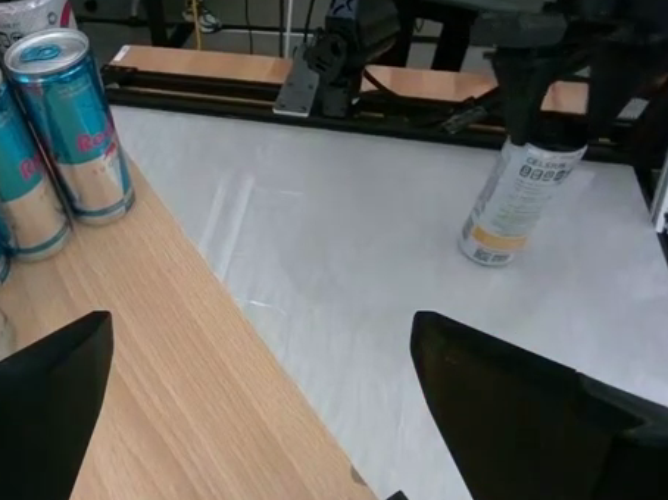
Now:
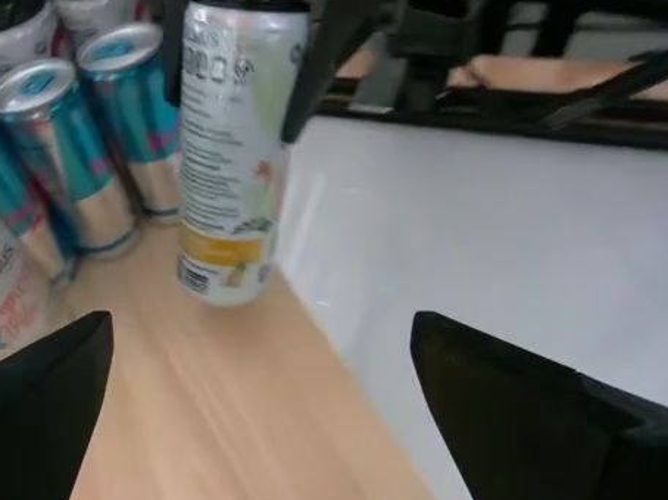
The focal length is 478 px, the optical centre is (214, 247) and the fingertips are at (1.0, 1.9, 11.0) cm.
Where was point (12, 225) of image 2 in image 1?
out of view
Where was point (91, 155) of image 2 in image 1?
[21, 156]
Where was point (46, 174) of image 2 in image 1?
out of view
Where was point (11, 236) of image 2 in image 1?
out of view
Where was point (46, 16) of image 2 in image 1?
out of view
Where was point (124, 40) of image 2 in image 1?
[52, 44]
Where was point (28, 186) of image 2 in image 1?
out of view
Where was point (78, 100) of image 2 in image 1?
[6, 103]
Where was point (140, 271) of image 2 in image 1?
[72, 271]
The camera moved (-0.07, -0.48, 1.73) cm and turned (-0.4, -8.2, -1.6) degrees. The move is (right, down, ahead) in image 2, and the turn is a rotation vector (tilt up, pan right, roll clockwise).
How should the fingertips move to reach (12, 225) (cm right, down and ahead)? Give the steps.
Same point in image 1: out of view, so can't triangulate
Depth by eye: about 28.5 cm
Right of the camera = (x - centre x) * depth / focal length = (12 - 214) * 28.5 / 478 = -12.0 cm
Down from the camera = (y - centre y) * depth / focal length = (225 - 247) * 28.5 / 478 = -1.3 cm
From the fingertips = (right, down, depth) - fingertips = (-12.0, -1.3, 28.5) - (1.0, 1.9, 11.0) = (-13.0, -3.2, 17.5) cm
Between the fingers? no
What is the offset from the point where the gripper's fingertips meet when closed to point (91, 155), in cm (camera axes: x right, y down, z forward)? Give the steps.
Same point in image 1: (21, 156)
Lens distortion: small
With the camera's turn undone = (21, 156) rotated by (0.4, 8.2, 1.6) degrees = (99, 153)
Shift in x = 99 - 91 = 8 px, too small to triangulate
Depth by eye: about 29.0 cm
Right of the camera = (x - centre x) * depth / focal length = (91 - 214) * 29.0 / 478 = -7.5 cm
Down from the camera = (y - centre y) * depth / focal length = (155 - 247) * 29.0 / 478 = -5.6 cm
From the fingertips = (right, down, depth) - fingertips = (-7.5, -5.6, 29.0) - (1.0, 1.9, 11.0) = (-8.5, -7.5, 18.0) cm
Between the fingers? no
